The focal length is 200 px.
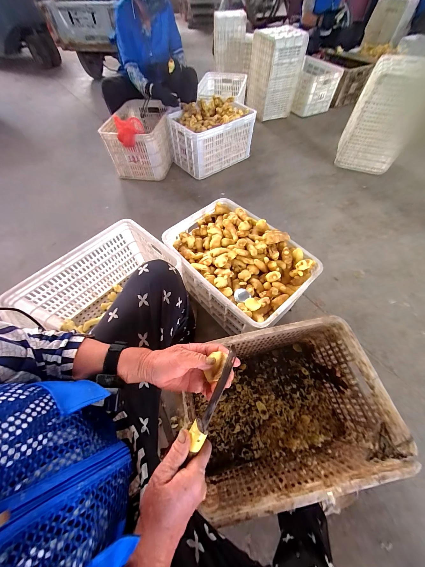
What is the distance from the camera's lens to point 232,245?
30.14 inches

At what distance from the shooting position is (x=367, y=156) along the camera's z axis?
1416 millimetres

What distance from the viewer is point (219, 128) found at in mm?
1245

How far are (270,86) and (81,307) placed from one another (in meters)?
2.23

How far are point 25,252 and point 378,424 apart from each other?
5.603 feet

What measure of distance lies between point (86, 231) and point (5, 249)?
0.45m

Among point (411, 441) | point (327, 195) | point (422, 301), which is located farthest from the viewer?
point (327, 195)

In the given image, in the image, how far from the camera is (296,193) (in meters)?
1.35

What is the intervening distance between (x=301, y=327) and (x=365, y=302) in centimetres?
56.5

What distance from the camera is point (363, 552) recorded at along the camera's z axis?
0.55 metres

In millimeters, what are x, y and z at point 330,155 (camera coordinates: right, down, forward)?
(894, -969, 1528)

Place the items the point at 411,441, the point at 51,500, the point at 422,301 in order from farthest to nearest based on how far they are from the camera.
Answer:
the point at 422,301 → the point at 411,441 → the point at 51,500

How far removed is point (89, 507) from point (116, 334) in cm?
26.4

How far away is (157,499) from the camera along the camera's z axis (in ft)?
0.80

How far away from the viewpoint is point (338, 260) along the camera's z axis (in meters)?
1.08

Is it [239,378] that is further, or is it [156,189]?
[156,189]

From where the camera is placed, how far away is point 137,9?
1.21 meters

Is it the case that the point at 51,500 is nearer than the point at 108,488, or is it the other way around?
the point at 51,500

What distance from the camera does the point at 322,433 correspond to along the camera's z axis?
680mm

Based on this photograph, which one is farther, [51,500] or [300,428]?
[300,428]

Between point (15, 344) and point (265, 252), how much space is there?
0.70m

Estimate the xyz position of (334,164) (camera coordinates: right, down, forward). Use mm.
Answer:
(912, -888, 1509)

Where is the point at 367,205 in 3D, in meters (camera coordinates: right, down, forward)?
(0.992, -0.495, 1.291)
